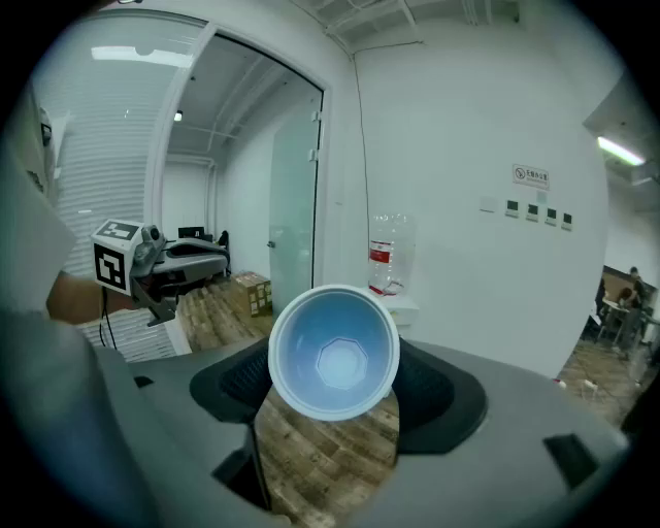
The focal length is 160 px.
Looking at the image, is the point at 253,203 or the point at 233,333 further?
the point at 253,203

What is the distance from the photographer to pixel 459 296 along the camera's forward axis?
784 mm

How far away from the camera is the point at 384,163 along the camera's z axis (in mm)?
931

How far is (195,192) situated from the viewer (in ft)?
8.446

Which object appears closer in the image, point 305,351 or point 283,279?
point 305,351

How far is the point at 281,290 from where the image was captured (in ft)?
5.286

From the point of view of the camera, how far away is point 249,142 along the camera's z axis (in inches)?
78.18

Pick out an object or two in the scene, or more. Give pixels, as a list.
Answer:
- cup [333, 353]

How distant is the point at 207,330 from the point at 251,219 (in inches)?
64.46

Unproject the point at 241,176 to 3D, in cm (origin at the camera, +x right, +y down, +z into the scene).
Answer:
(-152.3, -145.8, 223.0)

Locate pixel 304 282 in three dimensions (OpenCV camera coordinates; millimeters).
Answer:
(-214, 152, 1215)

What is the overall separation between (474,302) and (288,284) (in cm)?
146.6

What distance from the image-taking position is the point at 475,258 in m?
0.702

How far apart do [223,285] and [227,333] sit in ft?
5.059

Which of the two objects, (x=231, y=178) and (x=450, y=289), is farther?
(x=231, y=178)

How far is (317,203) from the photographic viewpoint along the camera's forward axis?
101.0 cm

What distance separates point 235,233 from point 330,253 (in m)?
2.375

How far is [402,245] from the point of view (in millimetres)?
706
